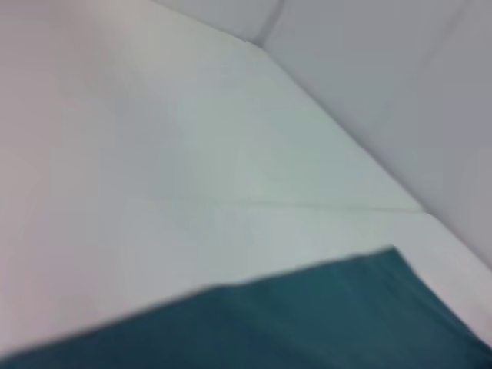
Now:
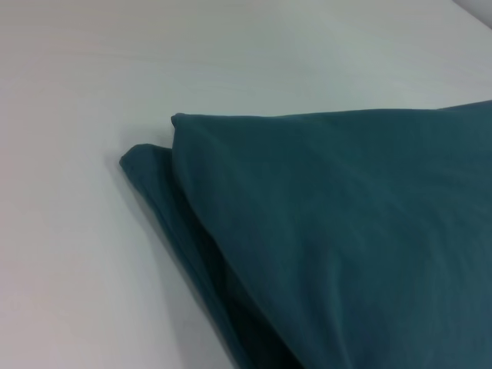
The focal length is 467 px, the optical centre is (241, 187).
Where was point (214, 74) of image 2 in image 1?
[92, 204]
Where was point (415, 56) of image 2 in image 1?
[292, 176]
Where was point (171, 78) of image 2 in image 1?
[42, 211]
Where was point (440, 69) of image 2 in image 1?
[313, 191]
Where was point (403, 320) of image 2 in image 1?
out of view
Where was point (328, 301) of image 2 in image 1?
out of view
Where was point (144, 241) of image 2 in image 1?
out of view
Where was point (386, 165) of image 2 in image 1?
[255, 321]
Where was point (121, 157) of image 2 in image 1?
out of view
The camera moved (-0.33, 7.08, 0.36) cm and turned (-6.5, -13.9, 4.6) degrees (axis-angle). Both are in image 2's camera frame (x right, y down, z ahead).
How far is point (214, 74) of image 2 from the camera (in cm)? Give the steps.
Same point in image 1: (92, 204)
Lens distortion: small
With the camera's turn undone = (92, 204) rotated by (6.5, 13.9, -4.6) degrees = (210, 158)
Disparity in y = 158 − 74 = 84 px
Pixels from centre = 158 − 187 = -29 px
Depth = (focal length × move down − pixels from centre × move ahead) / disparity = (467 × 7.08 − (-29) × 0.36) / 84 = (3306.36 − (-10.44)) / 84 = 3316.8 / 84 = 39.5 cm
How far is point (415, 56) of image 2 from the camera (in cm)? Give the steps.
Same point in image 1: (292, 176)
Lens distortion: small
With the camera's turn undone = (292, 176) rotated by (6.5, 13.9, -4.6) degrees = (410, 111)
Disparity in y = 111 − 56 = 55 px
Pixels from centre = 111 − 187 = -76 px
Depth = (focal length × move down − pixels from centre × move ahead) / disparity = (467 × 7.08 − (-76) × 0.36) / 55 = (3306.36 − (-27.36)) / 55 = 3333.72 / 55 = 60.6 cm
